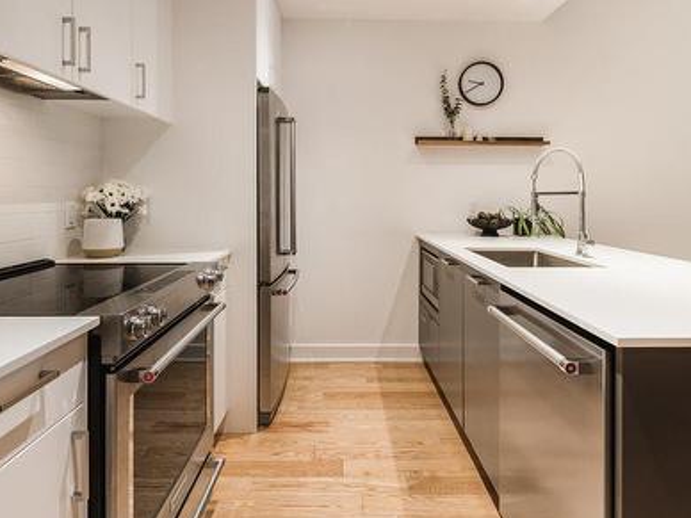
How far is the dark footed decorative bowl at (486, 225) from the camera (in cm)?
341.4
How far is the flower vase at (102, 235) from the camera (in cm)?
215.6
